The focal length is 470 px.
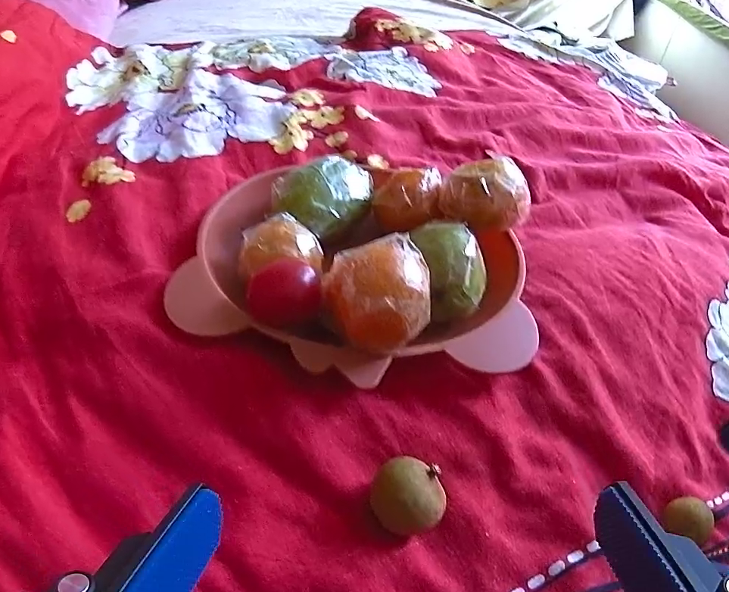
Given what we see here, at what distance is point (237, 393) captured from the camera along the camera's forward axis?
0.170 meters

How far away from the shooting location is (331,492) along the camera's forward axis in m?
0.151

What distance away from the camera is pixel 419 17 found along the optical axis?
2.373 feet

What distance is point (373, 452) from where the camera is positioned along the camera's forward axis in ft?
0.536

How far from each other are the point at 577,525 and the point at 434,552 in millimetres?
57

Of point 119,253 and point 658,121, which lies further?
point 658,121

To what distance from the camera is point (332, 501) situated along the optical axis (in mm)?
149

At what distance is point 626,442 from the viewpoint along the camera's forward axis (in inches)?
6.70

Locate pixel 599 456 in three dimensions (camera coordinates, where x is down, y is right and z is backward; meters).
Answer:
(0.064, 0.097, -0.166)

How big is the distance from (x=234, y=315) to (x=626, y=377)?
6.91 inches

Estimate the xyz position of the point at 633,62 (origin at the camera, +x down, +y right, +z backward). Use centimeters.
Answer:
(-83.6, 87.6, -125.2)

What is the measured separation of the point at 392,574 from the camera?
5.23 inches

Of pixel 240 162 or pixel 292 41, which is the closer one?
pixel 240 162

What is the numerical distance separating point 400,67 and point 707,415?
39.3 cm

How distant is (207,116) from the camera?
31.6cm

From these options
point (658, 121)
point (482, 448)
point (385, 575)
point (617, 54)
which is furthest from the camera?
point (617, 54)

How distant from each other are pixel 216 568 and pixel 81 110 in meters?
0.400

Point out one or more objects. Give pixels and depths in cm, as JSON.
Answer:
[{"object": "red flowered spread", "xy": [26, 332], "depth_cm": 18.0}, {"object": "pink bowl", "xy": [209, 234], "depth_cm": 21.7}]
